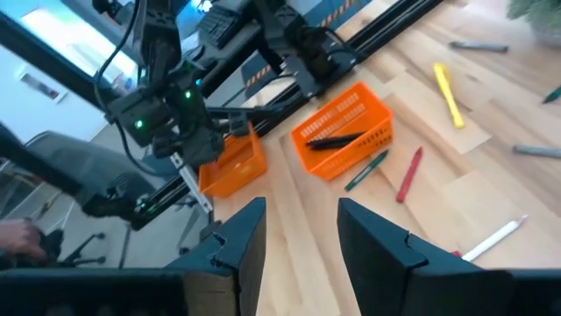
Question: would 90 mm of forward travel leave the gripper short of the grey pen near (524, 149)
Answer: Yes

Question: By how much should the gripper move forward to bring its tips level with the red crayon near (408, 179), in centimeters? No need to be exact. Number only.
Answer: 26

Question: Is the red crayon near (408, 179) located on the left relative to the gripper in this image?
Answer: No

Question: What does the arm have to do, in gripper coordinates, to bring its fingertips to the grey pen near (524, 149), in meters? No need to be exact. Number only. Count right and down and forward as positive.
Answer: 0.27, 0.05, 0.21

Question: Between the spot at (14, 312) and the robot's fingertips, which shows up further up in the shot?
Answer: The robot's fingertips

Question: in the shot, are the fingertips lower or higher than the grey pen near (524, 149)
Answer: Lower

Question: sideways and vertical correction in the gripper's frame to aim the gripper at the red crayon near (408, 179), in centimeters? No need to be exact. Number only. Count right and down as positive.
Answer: 17, 11

